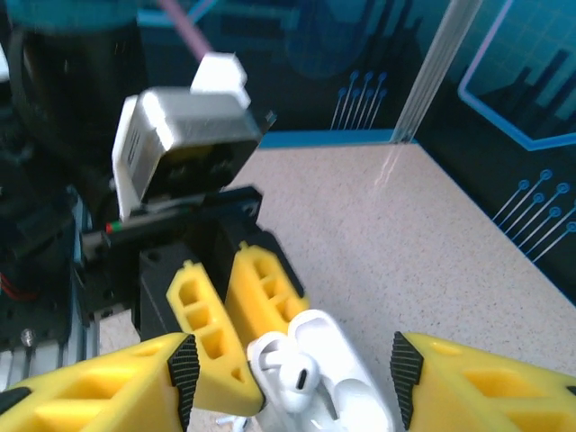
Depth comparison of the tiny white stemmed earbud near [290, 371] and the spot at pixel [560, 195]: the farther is the spot at pixel [560, 195].
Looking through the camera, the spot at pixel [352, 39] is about 705 millimeters away.
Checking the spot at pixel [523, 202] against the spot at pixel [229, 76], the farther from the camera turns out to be the spot at pixel [523, 202].
